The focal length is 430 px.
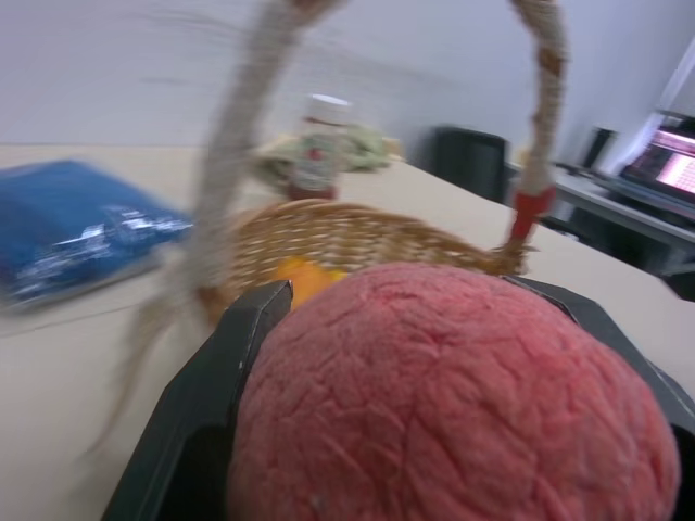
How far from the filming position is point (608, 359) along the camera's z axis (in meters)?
0.062

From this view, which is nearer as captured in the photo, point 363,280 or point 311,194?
point 363,280

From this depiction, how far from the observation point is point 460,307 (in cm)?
6.2

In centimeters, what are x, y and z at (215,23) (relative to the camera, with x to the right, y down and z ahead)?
(-17.8, -32.4, 57.3)

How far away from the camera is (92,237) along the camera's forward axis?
322mm

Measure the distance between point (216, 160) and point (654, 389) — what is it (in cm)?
13.7

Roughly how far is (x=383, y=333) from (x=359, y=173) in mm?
720

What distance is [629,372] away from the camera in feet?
0.205

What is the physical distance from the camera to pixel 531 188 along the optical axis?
25.1 centimetres

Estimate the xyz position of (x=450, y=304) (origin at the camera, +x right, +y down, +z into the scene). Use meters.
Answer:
(0.015, 0.006, 0.063)

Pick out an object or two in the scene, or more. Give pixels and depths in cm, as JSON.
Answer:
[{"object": "peach", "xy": [436, 401], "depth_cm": 5.6}]

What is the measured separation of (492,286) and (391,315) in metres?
0.018

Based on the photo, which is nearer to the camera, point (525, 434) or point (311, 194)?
point (525, 434)

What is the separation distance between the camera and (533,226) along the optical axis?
0.263m

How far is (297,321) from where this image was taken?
0.068 metres

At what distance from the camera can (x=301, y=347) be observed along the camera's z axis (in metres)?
0.063

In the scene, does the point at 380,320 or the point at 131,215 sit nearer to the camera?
the point at 380,320

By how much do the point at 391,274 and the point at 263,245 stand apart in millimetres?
209
